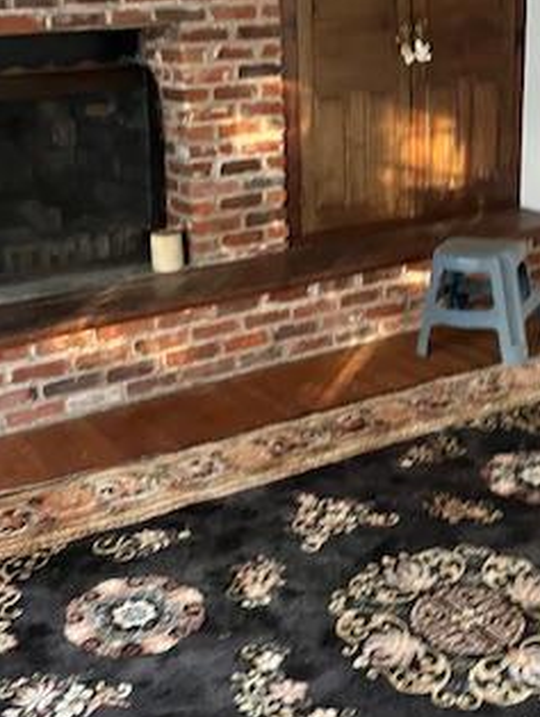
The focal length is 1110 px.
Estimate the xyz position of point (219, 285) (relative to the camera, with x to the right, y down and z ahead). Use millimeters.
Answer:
(-179, -263, 3952)

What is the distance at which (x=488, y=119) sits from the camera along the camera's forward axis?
15.8 ft

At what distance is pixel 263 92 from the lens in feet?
13.8

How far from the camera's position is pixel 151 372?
12.5 ft

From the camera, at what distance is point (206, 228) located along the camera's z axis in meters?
4.20

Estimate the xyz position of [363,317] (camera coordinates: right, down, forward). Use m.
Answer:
(0.36, -0.16, 4.23)

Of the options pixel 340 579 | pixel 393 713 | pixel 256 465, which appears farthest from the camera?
pixel 256 465

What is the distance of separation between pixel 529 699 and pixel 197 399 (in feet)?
5.91

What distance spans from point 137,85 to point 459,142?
147 centimetres

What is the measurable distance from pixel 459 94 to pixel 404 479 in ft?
7.15

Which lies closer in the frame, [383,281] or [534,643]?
[534,643]

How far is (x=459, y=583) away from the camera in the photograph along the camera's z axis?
263 cm

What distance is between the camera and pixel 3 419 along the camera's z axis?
3.56 m

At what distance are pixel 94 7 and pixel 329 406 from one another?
1596 millimetres

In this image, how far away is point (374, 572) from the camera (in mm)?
2687

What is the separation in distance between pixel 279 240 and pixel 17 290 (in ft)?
3.50

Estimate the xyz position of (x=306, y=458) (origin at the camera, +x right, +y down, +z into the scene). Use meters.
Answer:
(0.11, 0.29, 3.28)

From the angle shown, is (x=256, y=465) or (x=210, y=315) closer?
(x=256, y=465)

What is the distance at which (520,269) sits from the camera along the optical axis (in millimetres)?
4074

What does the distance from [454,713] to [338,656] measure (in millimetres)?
289

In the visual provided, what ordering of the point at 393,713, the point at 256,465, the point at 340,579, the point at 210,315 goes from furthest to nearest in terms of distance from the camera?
the point at 210,315, the point at 256,465, the point at 340,579, the point at 393,713

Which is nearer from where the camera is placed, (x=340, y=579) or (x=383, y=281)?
(x=340, y=579)

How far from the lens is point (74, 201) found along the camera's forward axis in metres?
4.10
